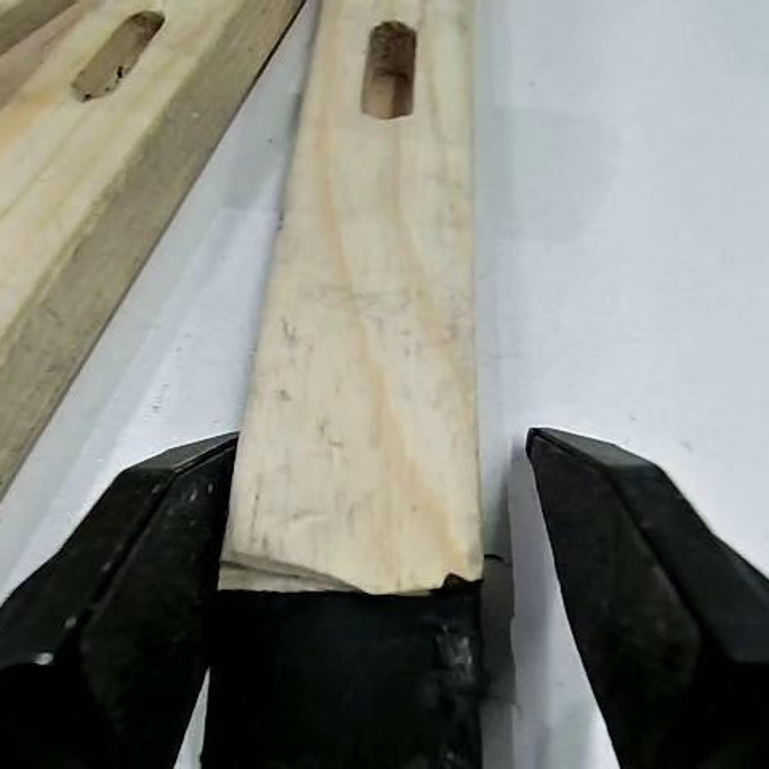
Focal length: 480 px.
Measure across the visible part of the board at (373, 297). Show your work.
Real size ≈ 4.2 cm
Endpoints: (266, 297), (473, 297)
Size in the image = 473 - 266 = 207 px
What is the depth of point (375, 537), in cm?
7.4
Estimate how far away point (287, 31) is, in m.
0.150
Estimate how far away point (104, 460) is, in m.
0.101
